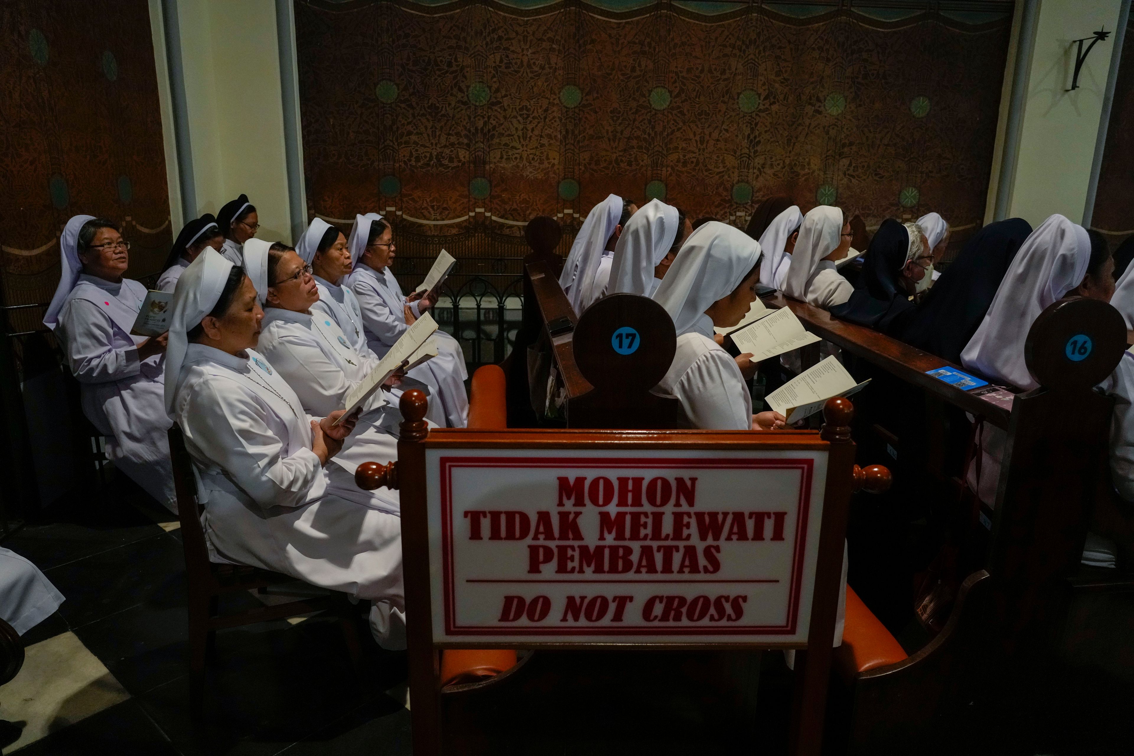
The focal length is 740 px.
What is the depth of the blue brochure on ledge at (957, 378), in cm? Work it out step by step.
Endpoints: (926, 373), (988, 383)
Real size ≈ 18.1 cm
Size in pixels = √((988 − 926)² + (383 − 373)²) = 63 px
Distance = focal length × real size / size in pixels = 740 × 18.1 / 63 = 212.6 cm
